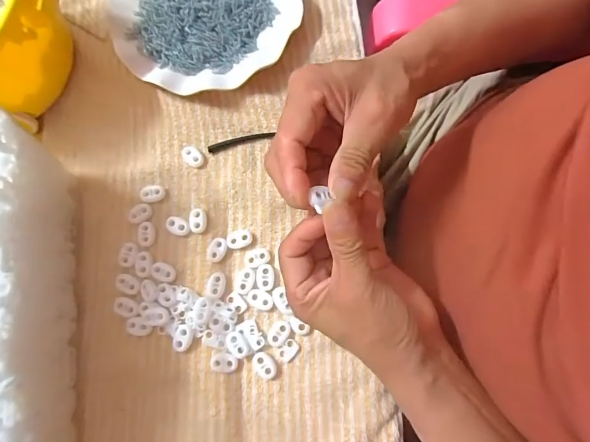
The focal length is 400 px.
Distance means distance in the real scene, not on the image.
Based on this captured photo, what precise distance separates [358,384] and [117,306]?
215 millimetres

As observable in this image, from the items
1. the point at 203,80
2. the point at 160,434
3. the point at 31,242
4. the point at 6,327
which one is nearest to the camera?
the point at 6,327

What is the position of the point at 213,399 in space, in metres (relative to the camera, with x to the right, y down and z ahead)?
(-0.068, 0.147, 0.327)

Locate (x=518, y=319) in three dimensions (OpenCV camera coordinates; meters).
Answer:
(0.145, 0.064, 0.258)

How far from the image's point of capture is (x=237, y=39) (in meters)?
0.39

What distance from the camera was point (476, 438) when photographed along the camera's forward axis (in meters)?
0.25

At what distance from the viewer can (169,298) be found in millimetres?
340

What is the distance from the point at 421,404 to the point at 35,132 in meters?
0.41

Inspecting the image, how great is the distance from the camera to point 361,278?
0.24m

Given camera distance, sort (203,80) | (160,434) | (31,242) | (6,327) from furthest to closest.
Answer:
(203,80)
(160,434)
(31,242)
(6,327)

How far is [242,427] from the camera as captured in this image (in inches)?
12.55

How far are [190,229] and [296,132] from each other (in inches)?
6.40

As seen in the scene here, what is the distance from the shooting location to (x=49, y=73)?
14.12 inches

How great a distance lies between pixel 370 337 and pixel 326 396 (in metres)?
0.11

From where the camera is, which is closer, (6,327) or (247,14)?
(6,327)

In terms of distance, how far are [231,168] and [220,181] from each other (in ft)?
0.05

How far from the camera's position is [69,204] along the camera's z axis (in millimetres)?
346

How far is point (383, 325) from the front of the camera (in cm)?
23.9

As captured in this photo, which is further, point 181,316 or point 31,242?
point 181,316

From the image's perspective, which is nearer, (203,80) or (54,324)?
(54,324)

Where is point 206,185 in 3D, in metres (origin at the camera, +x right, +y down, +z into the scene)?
(-0.082, -0.033, 0.368)

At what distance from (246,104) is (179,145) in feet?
0.25

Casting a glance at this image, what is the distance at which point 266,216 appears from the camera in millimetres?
359
